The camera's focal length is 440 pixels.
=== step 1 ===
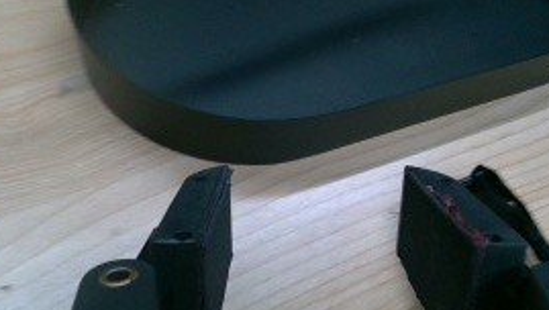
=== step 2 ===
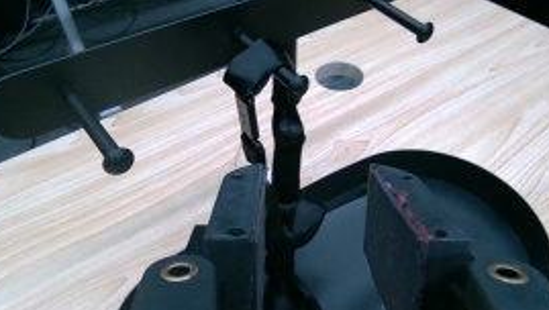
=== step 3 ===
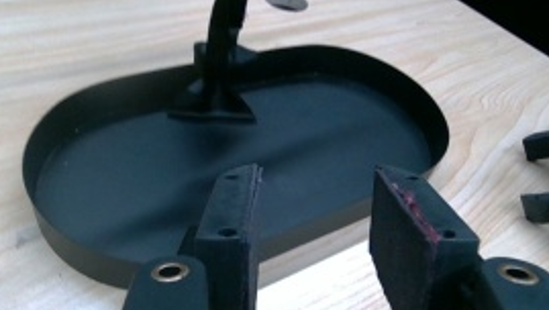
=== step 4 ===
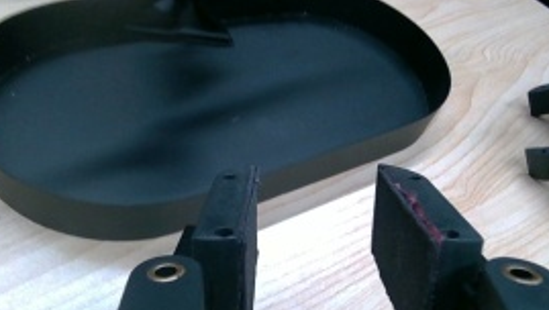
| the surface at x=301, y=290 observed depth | 205 mm |
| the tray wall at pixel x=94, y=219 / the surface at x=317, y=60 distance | 202 mm |
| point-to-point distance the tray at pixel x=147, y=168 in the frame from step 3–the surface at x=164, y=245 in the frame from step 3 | 61 mm |
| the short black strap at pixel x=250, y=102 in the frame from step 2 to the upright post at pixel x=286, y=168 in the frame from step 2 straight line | 57 mm |
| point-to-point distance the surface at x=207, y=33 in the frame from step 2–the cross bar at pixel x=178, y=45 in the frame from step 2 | 12 mm |
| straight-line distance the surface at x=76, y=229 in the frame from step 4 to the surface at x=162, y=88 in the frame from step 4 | 109 mm |
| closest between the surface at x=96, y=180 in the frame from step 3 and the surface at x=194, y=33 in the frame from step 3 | the surface at x=96, y=180 in the frame from step 3 |
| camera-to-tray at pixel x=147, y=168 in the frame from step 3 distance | 289 mm |
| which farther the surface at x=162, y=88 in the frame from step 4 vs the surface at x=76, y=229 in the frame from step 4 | the surface at x=162, y=88 in the frame from step 4 |
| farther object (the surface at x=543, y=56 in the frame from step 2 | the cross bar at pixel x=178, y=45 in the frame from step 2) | the surface at x=543, y=56 in the frame from step 2 |
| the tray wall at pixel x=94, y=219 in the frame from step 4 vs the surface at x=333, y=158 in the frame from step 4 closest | the tray wall at pixel x=94, y=219 in the frame from step 4 |
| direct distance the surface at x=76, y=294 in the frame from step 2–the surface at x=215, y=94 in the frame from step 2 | 231 mm |
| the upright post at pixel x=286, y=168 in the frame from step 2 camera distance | 211 mm |
